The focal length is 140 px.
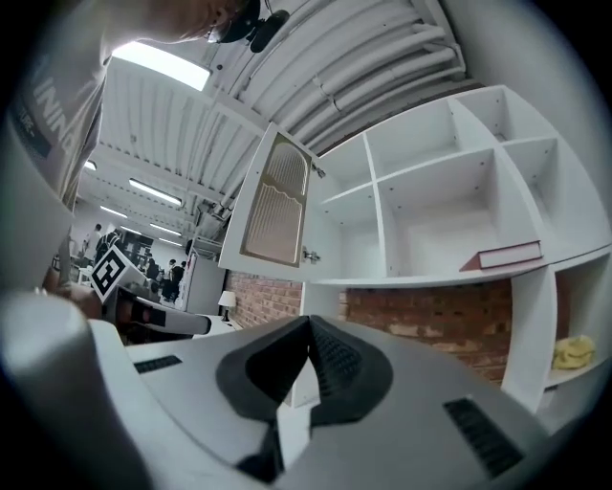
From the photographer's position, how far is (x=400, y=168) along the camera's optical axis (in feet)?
1.958

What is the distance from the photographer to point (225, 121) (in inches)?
48.96

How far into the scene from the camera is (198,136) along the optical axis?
1.374 metres

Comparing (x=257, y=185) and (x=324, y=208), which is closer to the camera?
(x=257, y=185)

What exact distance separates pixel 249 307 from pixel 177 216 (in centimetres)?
412.4

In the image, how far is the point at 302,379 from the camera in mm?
437

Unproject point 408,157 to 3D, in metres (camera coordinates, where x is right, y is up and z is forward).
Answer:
(0.496, 0.437, 0.570)

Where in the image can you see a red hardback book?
[509,256]

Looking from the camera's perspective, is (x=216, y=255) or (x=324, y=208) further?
(x=216, y=255)

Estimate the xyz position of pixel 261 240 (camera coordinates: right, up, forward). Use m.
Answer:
(-0.141, 0.014, 0.418)

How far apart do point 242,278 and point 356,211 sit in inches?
63.34

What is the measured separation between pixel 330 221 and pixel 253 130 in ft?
4.500

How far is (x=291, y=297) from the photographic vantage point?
99.1cm

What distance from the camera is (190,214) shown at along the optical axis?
354.5cm

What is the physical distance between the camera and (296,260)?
499 mm

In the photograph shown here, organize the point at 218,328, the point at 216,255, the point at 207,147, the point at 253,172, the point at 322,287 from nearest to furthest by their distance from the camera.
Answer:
the point at 253,172, the point at 322,287, the point at 218,328, the point at 207,147, the point at 216,255

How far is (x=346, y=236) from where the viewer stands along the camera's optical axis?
0.727 meters

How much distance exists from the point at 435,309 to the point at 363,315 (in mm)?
308
